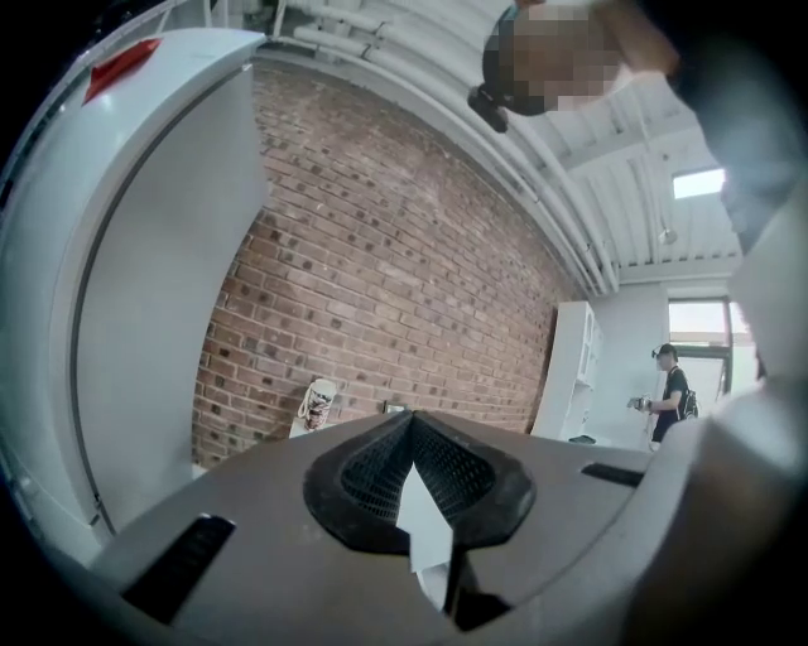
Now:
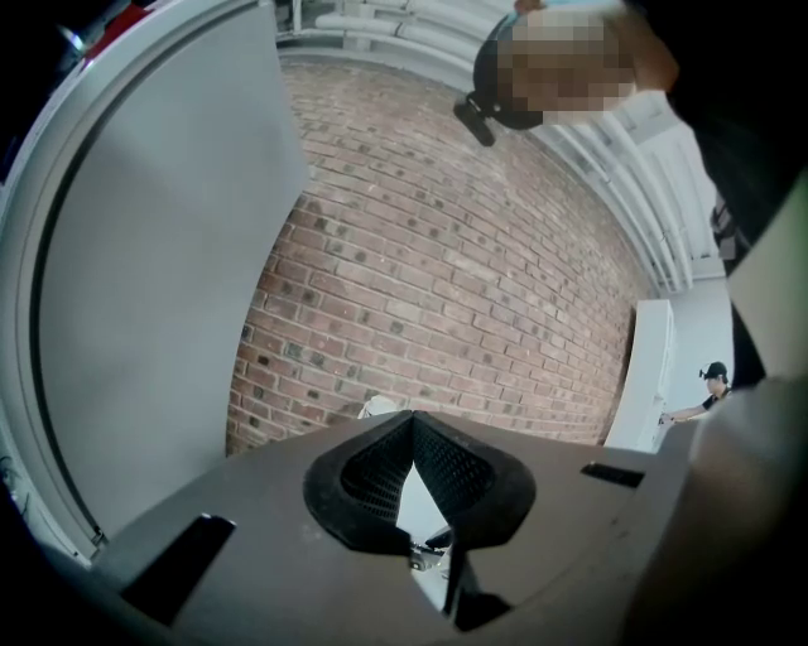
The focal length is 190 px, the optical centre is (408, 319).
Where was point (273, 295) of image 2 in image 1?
[233, 296]
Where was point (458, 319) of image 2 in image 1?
[388, 317]
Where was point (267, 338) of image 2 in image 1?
[227, 333]
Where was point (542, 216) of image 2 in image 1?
[466, 232]
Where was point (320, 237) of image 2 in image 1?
[274, 248]
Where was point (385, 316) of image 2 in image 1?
[327, 314]
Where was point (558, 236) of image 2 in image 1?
[480, 249]
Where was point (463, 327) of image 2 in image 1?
[392, 323]
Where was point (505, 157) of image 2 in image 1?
[440, 180]
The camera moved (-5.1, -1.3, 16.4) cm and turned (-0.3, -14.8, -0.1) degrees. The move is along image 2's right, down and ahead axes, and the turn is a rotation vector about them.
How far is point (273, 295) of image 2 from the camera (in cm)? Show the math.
Match in image 1: (233, 296)
Lens distortion: too large to triangulate
Depth ≈ 50.8 cm
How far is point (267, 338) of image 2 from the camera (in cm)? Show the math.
Match in image 1: (227, 333)
Lens distortion: too large to triangulate
Depth ≈ 50.4 cm
